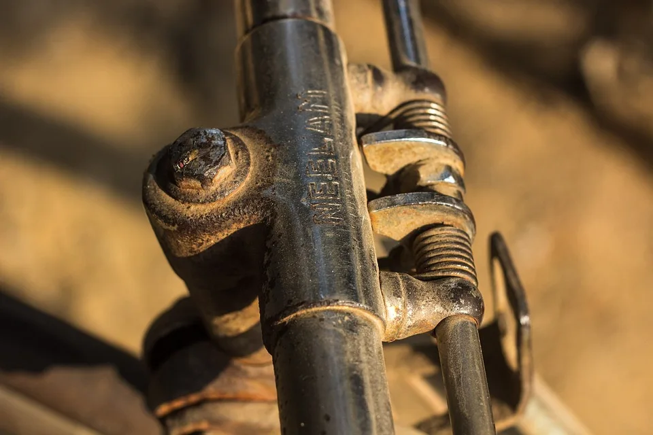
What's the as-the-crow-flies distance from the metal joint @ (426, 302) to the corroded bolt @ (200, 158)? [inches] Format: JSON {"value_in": 2.2}
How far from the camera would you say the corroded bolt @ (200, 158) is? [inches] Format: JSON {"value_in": 7.9}
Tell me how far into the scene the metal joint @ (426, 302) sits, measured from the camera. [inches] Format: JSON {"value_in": 8.0}
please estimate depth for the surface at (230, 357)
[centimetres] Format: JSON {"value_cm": 25.8}
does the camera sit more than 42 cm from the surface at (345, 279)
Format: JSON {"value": false}
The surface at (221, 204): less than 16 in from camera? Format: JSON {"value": true}
